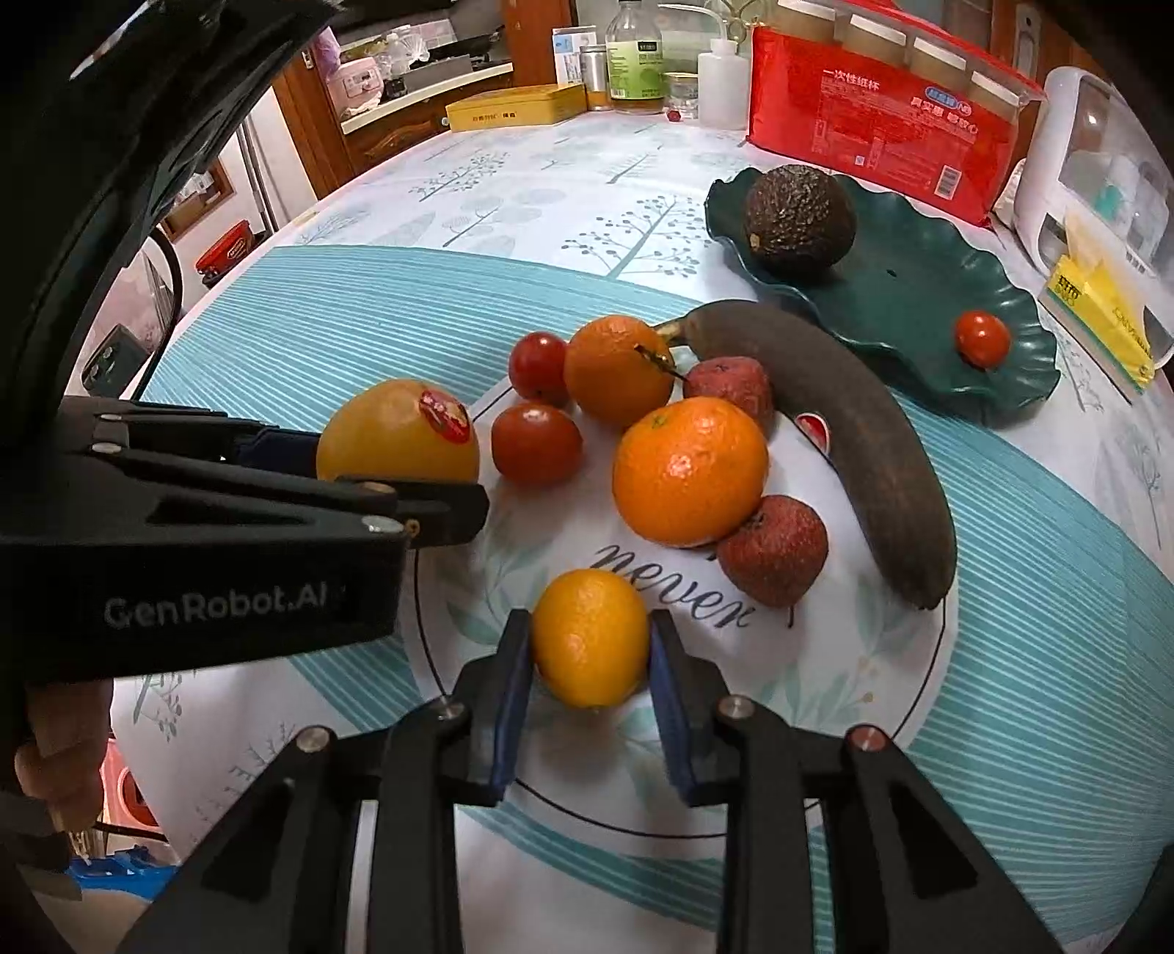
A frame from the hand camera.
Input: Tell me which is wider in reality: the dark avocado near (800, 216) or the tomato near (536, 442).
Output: dark avocado
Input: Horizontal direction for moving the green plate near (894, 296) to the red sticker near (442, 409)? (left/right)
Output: left
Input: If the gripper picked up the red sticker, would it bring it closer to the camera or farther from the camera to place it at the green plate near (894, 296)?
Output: farther
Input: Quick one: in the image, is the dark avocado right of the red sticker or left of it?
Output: right
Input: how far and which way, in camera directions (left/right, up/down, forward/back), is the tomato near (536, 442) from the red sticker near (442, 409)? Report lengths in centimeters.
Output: right by 2.7, down by 0.9, forward by 1.4
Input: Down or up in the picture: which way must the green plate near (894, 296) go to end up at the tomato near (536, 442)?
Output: down
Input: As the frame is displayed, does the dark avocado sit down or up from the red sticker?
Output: up
